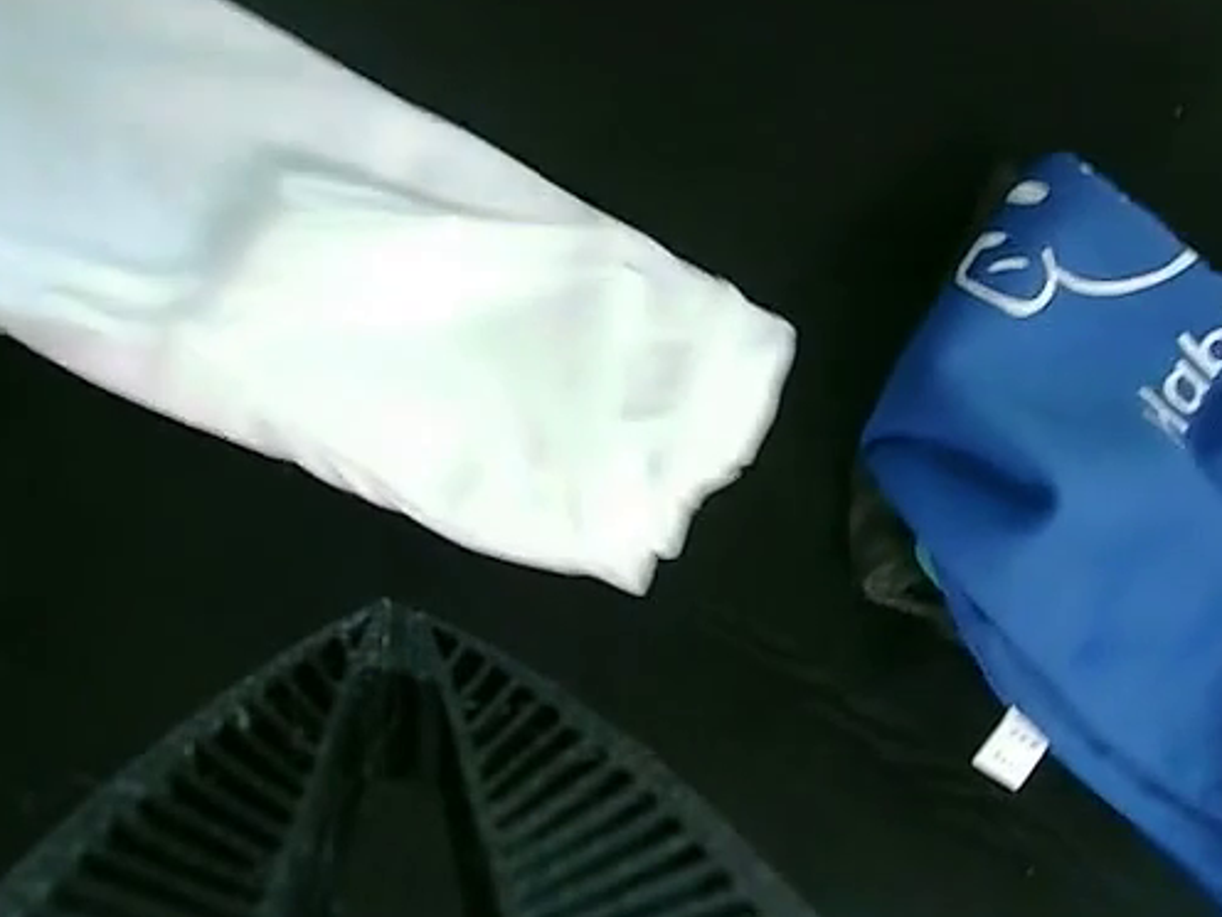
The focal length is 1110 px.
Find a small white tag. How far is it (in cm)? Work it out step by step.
Pixel: (1016, 743)
Opposite edges: (993, 778), (1031, 726)
Size in pixels = √((1031 - 993)² + (778 - 726)²) = 64 px
Physical size ≈ 1.7 cm
Depth = focal length · physical size / size in pixels = 1110 · 1.7 / 64 = 29.5 cm
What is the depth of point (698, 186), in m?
0.343
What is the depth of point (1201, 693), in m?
0.296
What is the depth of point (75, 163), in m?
0.315
